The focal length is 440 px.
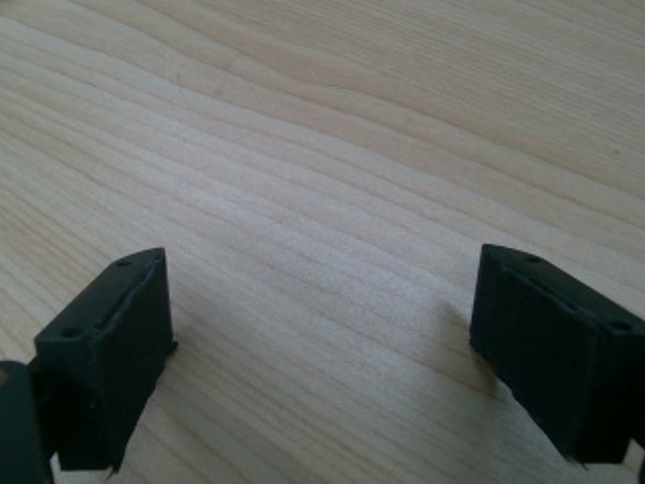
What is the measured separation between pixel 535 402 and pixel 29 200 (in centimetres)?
13.2

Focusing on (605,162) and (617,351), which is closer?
(617,351)

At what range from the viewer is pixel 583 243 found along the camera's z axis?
0.410ft

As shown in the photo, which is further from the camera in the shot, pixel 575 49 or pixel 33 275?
pixel 575 49

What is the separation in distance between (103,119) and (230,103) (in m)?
0.041

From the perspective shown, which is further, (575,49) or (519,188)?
(575,49)

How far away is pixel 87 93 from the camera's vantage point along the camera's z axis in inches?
5.51

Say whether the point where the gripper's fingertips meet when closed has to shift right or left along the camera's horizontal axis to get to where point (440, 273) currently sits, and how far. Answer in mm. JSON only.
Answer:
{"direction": "right", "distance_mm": 31}

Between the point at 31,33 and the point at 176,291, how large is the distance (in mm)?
123

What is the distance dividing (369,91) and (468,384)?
0.096 metres

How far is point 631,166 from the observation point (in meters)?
0.140

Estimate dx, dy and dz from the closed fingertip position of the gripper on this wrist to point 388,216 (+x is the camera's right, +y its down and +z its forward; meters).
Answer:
(0.019, -0.014, 0.012)

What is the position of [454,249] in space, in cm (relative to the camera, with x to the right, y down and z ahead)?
(3.5, 0.2, 12.1)

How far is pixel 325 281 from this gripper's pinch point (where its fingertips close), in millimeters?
4

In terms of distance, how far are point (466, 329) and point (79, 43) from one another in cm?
16.1

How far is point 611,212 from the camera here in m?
0.130

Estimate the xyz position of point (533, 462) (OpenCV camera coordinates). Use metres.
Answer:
(0.044, 0.047, 0.097)

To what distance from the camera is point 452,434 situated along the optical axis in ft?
0.321

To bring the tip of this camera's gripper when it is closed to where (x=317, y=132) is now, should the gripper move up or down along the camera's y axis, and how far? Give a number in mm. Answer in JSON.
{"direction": "up", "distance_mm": 41}

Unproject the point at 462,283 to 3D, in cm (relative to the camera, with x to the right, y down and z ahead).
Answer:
(3.6, 1.1, 11.6)

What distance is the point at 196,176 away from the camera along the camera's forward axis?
0.127 m

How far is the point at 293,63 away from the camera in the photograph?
15.3cm

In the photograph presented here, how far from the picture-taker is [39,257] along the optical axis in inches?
4.34

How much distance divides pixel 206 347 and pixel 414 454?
0.052 meters

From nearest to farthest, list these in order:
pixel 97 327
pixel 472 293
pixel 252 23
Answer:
pixel 97 327 → pixel 472 293 → pixel 252 23

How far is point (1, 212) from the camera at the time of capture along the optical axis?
0.116 meters

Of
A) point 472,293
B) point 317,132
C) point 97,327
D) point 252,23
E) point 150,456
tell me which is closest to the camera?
point 97,327
